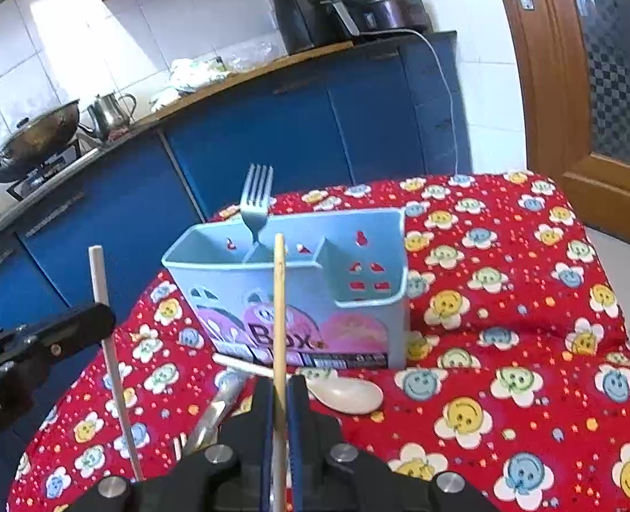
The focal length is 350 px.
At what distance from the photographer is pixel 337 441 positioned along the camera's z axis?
0.080 m

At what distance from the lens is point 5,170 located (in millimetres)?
575

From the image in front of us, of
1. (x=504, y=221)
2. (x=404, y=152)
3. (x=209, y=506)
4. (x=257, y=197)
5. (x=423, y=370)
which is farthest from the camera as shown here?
(x=404, y=152)

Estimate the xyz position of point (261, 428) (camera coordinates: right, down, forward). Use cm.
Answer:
(-1.4, 4.7, 8.5)

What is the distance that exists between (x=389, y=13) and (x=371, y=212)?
1.272m

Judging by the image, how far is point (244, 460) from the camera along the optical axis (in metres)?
0.072

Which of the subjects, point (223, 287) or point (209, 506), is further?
point (223, 287)

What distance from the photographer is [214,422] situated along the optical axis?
0.792 ft

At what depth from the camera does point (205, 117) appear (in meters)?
0.721

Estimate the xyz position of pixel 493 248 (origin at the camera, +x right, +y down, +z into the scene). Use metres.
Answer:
(0.190, -0.013, 0.336)

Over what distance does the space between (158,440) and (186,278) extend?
0.482 feet

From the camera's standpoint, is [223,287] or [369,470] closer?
[369,470]

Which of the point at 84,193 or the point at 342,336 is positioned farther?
the point at 84,193

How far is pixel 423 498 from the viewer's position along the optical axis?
61 mm

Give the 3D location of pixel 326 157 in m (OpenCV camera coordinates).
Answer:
(0.036, -0.283, 0.973)

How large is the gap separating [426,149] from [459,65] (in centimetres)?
46.1

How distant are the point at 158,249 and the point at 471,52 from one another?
1.398 meters

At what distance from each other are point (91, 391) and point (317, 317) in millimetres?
289

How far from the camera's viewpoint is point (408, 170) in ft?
4.024

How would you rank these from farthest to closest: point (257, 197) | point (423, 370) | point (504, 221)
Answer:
1. point (504, 221)
2. point (257, 197)
3. point (423, 370)

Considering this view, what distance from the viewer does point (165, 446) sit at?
243mm

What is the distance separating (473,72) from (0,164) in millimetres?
1660

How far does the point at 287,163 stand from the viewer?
2.948 ft
